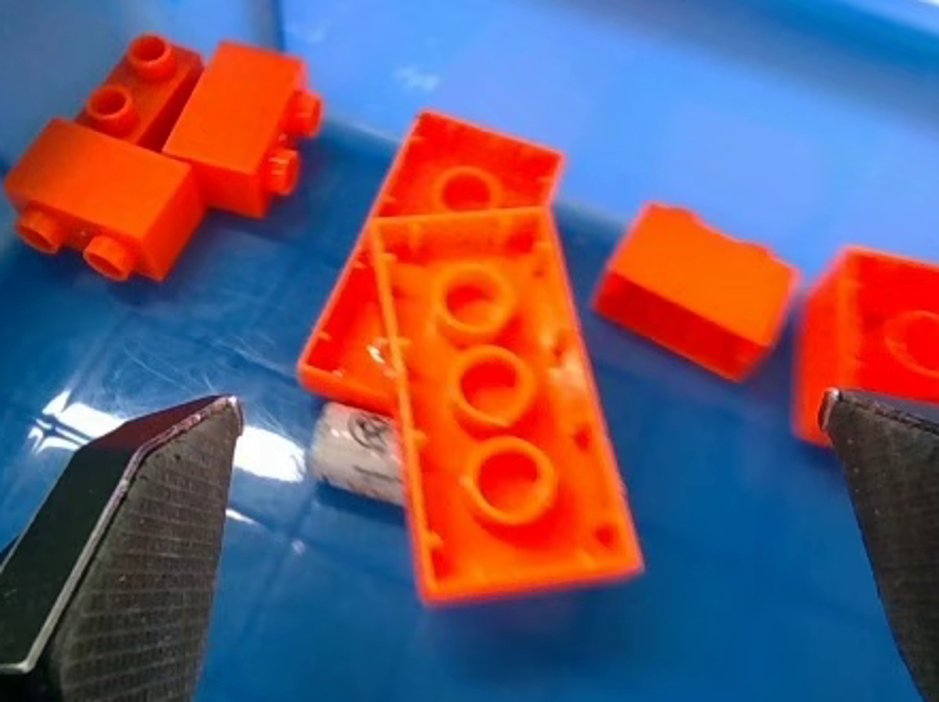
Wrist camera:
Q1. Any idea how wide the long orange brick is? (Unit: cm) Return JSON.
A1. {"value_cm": 3.0}

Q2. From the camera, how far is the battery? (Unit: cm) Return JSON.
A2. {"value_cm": 14.4}

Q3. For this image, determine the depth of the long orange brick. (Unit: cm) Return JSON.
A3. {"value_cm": 13.2}

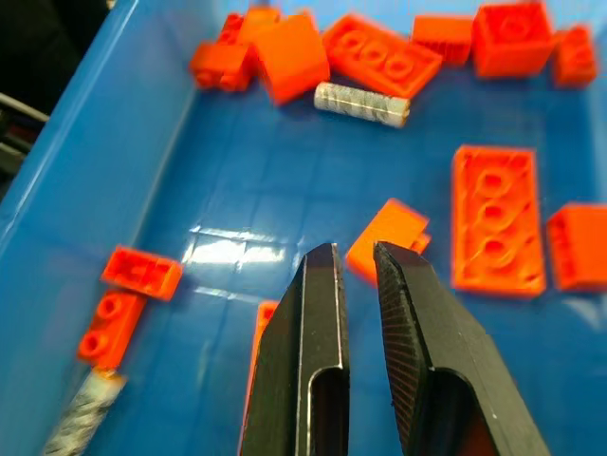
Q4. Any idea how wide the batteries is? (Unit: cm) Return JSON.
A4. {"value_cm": 1.4}

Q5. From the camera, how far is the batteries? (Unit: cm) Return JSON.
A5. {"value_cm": 19.9}

